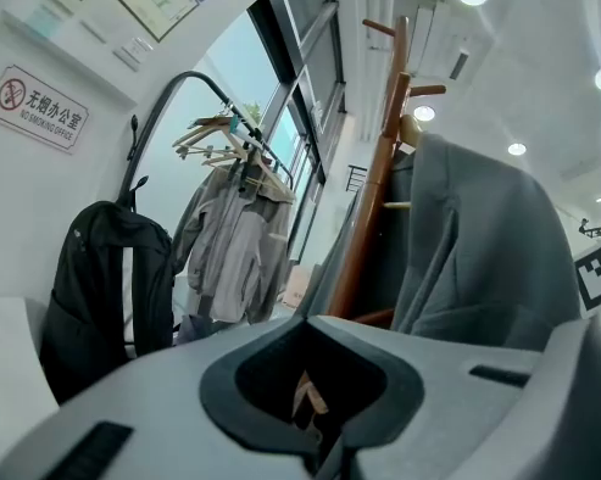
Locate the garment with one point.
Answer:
(484, 238)

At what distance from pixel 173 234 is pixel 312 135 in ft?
7.02

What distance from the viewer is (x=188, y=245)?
88.4 centimetres

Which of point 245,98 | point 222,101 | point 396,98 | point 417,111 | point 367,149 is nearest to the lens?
point 396,98

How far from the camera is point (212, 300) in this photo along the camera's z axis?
0.90m

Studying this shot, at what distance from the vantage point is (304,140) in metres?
2.14

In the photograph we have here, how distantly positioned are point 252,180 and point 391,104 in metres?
0.73

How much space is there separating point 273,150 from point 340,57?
275.3 cm

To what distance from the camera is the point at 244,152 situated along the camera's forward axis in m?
0.51

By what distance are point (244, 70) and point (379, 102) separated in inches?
150.84

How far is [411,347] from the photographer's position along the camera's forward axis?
6.5cm

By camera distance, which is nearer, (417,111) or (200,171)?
(200,171)

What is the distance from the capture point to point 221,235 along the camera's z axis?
883 mm

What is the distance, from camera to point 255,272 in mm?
901

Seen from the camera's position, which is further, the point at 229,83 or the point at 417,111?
the point at 417,111

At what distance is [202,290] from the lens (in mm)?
882

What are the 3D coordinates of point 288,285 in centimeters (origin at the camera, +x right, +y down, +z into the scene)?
(-20.8, 78.0, 310.3)

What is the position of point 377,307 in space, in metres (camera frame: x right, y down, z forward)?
(0.104, 0.093, 0.234)
